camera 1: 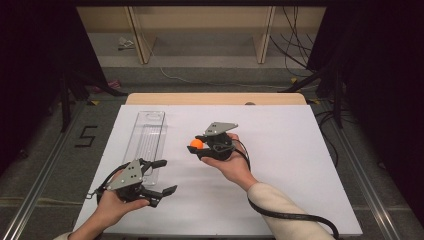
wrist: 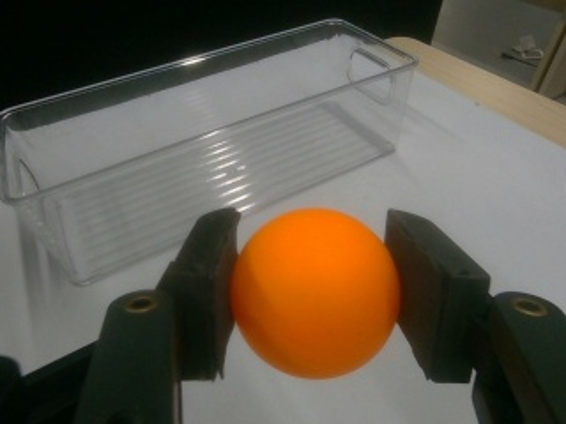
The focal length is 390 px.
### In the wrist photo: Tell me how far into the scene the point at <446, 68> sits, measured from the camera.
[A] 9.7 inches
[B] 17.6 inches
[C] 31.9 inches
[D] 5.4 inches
[B]

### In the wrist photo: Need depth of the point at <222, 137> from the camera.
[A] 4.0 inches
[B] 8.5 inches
[B]

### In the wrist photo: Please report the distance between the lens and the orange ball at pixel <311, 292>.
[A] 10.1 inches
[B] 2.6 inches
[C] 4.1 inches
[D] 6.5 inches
[B]

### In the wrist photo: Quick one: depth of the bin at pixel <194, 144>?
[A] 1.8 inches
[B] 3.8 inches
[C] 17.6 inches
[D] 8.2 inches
[D]

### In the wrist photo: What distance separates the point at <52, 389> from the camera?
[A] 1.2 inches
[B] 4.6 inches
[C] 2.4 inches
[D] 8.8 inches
[C]

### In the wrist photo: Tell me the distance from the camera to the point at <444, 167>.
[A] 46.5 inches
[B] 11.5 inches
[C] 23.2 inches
[B]

